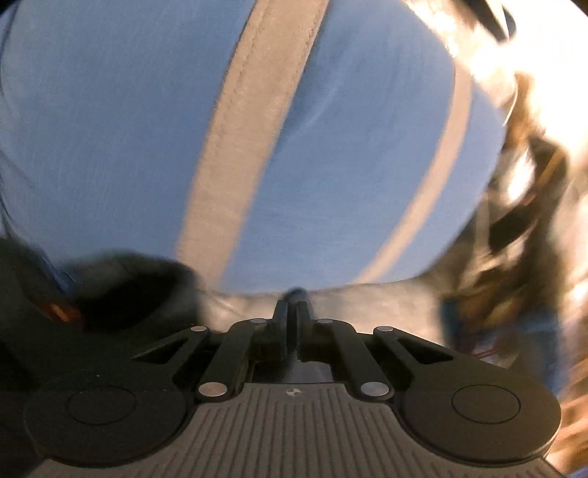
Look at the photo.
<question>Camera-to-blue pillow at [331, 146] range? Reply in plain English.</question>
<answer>Maybe 19.5 cm.</answer>
